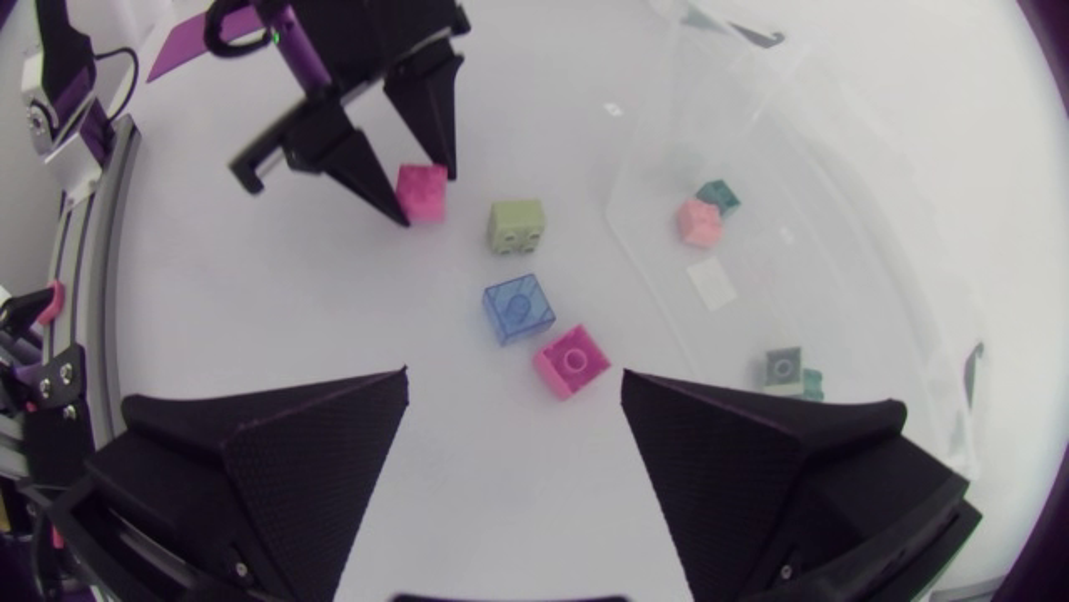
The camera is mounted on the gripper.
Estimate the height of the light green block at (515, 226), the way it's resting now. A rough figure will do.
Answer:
Approximately 3 centimetres
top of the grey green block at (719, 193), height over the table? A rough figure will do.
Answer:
Approximately 3 centimetres
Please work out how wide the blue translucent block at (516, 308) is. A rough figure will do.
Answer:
Approximately 4 centimetres
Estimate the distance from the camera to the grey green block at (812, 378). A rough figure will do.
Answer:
Approximately 23 centimetres
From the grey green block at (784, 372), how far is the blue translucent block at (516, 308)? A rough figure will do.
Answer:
Approximately 21 centimetres
